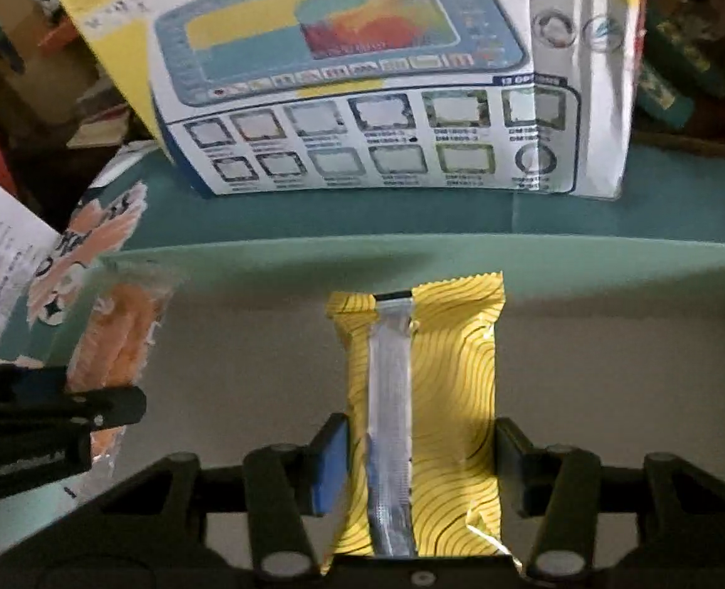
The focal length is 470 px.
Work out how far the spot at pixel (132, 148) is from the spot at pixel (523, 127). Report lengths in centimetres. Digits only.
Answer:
42.1
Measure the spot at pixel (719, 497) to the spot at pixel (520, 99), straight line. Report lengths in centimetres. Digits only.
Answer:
20.4
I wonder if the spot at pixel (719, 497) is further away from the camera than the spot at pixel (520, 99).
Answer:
No.
